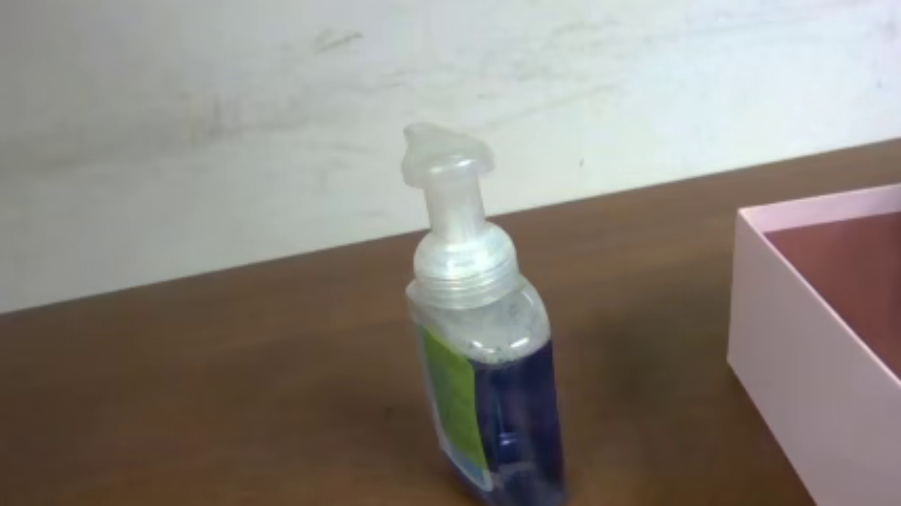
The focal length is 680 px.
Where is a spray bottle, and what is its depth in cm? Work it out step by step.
Location: (479, 313)
Endpoints: (418, 334), (543, 308)
Apparent span = √((543 - 418)² + (334 - 308)²) = 128 px
Actual span ≈ 5.1 cm
Distance from the camera = focal length · actual span / apparent span = 680 · 5.1 / 128 = 27.1 cm
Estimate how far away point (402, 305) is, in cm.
51.7
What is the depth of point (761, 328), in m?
0.333
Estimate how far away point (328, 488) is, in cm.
36.2
